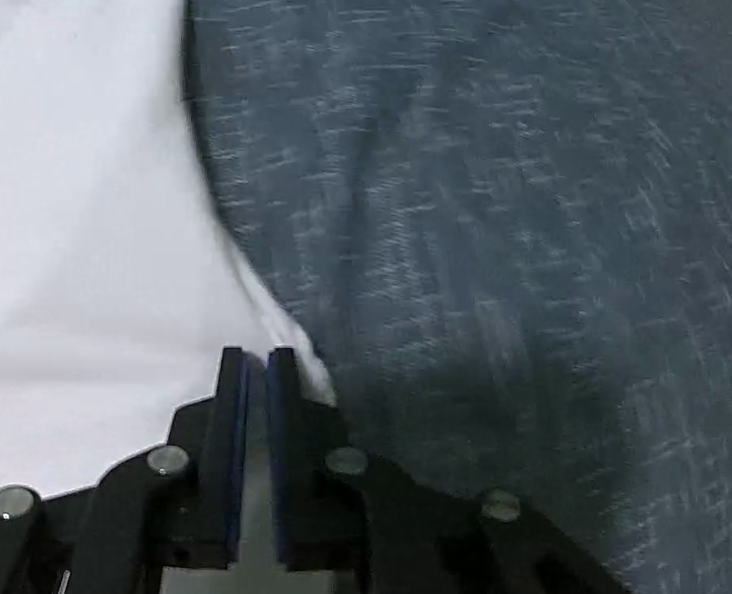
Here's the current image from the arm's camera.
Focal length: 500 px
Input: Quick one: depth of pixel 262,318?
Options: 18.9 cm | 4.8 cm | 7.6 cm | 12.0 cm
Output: 12.0 cm
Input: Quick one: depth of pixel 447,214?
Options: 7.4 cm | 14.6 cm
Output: 14.6 cm
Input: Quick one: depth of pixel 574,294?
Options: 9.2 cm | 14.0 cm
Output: 14.0 cm
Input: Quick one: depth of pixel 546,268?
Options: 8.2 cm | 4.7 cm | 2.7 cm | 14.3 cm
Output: 14.3 cm
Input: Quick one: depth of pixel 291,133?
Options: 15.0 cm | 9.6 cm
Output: 15.0 cm
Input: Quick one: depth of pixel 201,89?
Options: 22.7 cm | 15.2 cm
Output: 15.2 cm
